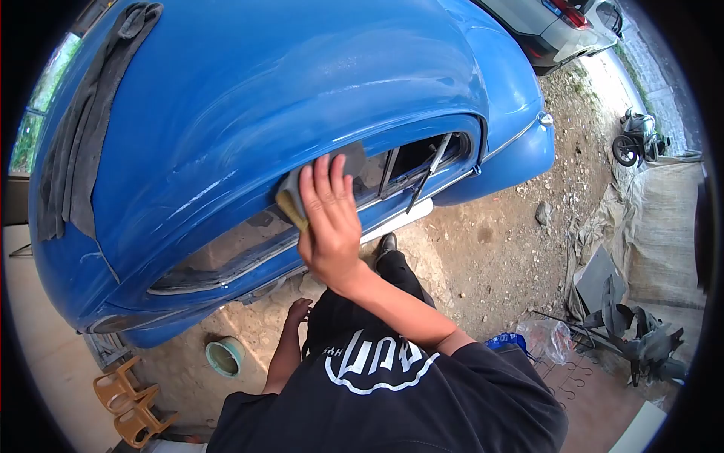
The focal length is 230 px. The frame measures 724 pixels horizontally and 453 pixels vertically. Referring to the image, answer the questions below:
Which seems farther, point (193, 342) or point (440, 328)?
point (193, 342)

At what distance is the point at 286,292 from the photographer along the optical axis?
1453mm

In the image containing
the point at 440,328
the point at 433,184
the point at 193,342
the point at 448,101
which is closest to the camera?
the point at 448,101

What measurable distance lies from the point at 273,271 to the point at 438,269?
1.199 metres

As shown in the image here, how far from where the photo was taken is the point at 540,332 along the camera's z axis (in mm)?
1311

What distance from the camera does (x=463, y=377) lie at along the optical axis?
0.726 ft

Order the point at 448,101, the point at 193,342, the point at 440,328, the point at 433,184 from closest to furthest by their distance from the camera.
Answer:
the point at 448,101
the point at 440,328
the point at 433,184
the point at 193,342

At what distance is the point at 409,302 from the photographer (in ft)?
1.102

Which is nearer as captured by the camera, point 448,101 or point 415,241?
point 448,101

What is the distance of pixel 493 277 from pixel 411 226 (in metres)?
0.800

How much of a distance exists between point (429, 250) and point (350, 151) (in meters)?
1.371

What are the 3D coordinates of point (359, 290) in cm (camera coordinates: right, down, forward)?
(0.0, 7.3, 30.3)

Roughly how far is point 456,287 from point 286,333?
1.359 meters

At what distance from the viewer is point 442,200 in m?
1.356

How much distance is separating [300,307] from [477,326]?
151.5 cm

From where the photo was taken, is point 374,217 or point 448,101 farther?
point 374,217

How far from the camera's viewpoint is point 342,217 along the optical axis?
0.254 metres

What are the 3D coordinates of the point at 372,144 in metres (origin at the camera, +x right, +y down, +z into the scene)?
(0.014, -0.103, 0.247)

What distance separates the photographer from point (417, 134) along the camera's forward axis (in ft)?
0.913

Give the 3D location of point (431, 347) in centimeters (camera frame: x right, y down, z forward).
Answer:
(11.7, 18.4, 33.8)

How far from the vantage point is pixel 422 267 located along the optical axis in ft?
4.845

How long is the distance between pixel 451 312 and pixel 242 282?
4.747ft

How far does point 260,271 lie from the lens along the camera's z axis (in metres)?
0.576
